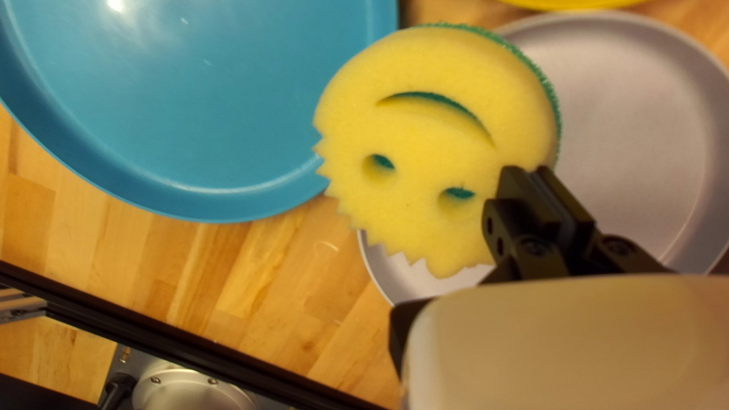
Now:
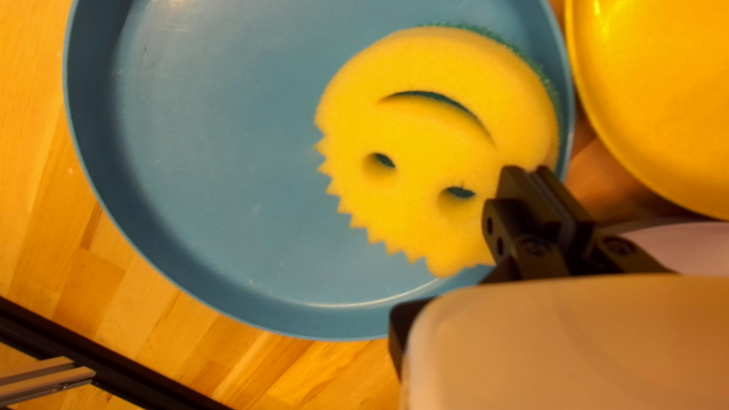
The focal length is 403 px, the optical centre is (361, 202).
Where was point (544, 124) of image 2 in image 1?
moved
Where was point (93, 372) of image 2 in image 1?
[45, 302]
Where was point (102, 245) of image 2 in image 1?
[27, 166]
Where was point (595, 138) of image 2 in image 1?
out of view
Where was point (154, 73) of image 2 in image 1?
out of view
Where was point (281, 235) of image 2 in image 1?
[182, 124]
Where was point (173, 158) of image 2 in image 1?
[66, 57]
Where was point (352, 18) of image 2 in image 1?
out of view
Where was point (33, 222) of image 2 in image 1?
out of view
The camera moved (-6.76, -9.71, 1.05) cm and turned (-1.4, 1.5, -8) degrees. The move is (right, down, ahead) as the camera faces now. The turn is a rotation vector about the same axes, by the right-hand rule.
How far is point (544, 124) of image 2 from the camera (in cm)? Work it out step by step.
Same point in image 1: it moved, so can't triangulate
Estimated depth ~ 14.1 cm
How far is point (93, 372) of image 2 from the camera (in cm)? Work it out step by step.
Same point in image 1: (45, 302)
Lens distortion: small
Corrected for the turn = (45, 302) rotated by (1.4, -1.5, 8) degrees = (19, 247)
Shift in y = 247 - 372 = -125 px
Pixels from centre = 247 - 202 = 45 px
Depth = (focal length * move down - pixels from centre * move ahead) / shift = (403 * (-9.71) - 45 * 1.05) / (-125) = (-3913.13 - 47.25) / (-125) = -3960.38 / (-125) = 31.7 cm
